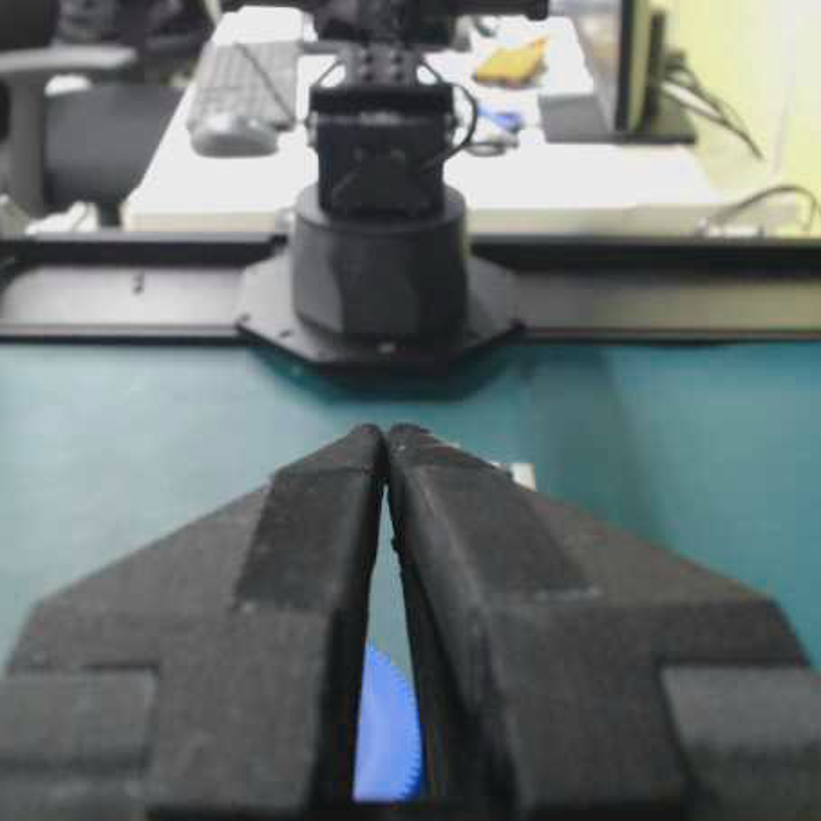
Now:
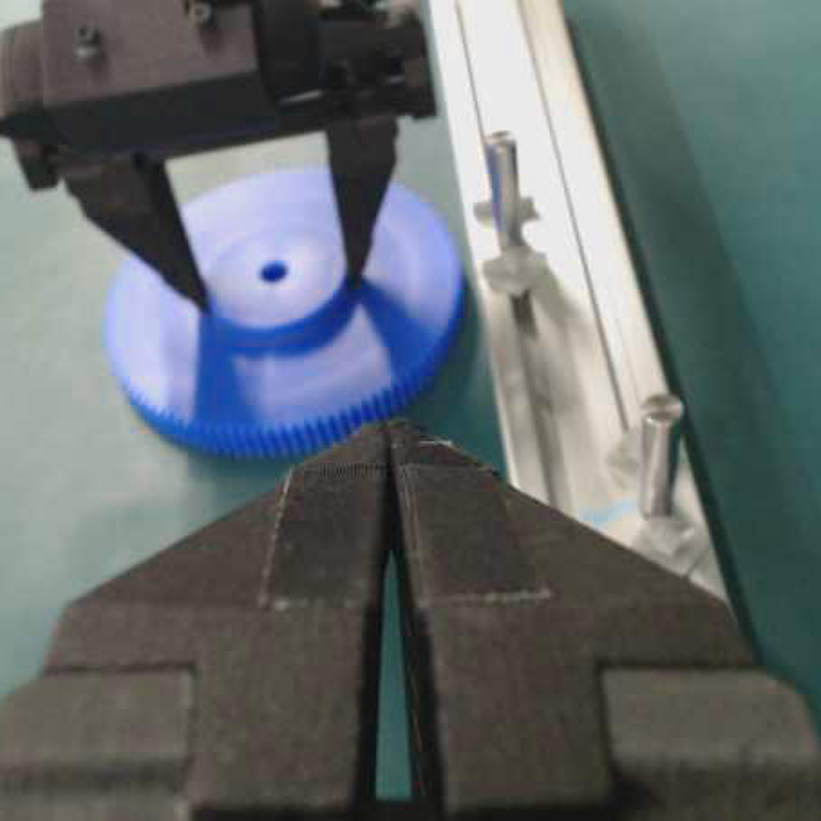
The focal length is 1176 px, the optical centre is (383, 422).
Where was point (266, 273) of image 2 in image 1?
hidden
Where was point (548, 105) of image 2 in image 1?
hidden
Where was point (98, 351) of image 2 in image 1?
hidden
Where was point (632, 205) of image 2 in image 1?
hidden
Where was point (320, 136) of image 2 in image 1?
hidden
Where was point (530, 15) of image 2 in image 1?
hidden
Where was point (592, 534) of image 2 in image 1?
on the gripper
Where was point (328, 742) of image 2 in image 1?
on the gripper
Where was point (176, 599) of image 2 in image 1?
on the gripper
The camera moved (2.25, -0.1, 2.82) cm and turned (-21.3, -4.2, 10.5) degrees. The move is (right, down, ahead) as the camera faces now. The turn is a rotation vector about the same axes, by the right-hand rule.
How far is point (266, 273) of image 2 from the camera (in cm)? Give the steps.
Same point in image 1: hidden, so can't triangulate
Estimated depth ≈ 44.3 cm
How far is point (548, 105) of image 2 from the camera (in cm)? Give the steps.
Same point in image 1: hidden, so can't triangulate
Estimated depth ≈ 47.5 cm
